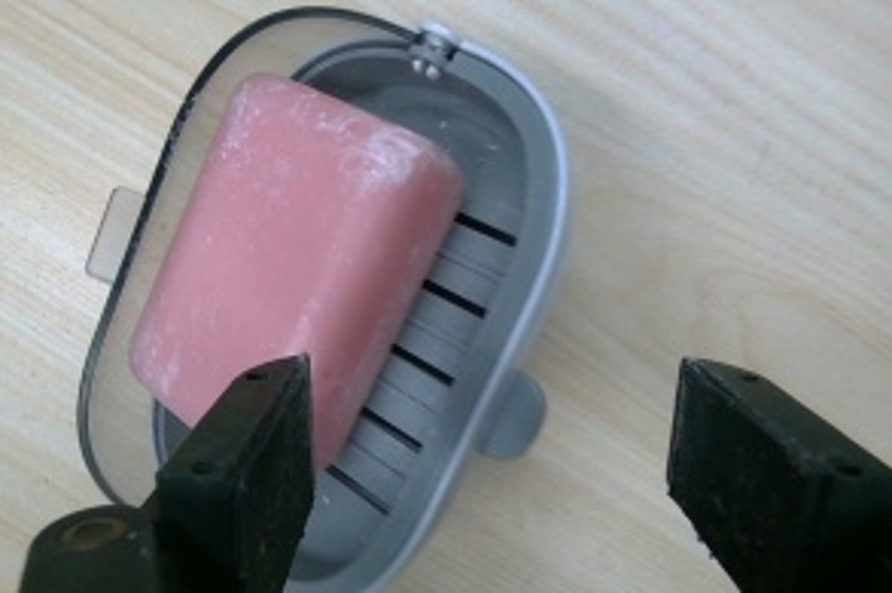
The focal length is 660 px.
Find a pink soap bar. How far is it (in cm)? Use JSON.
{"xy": [318, 214], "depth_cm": 13.3}
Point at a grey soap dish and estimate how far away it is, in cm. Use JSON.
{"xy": [497, 266], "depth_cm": 14.9}
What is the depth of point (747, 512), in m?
0.08
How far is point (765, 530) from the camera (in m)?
0.08
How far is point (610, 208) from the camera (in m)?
0.18
